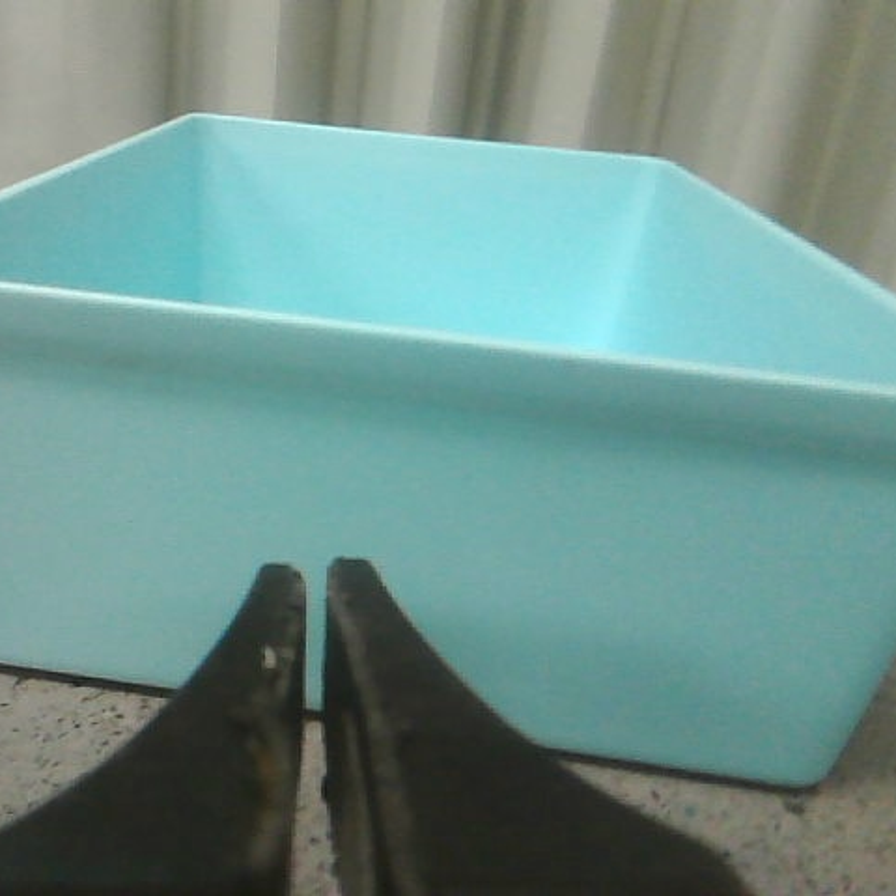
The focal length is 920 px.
Euclidean distance to the large matte turquoise-blue rectangular box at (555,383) from fingertips (centimetres)	8.6
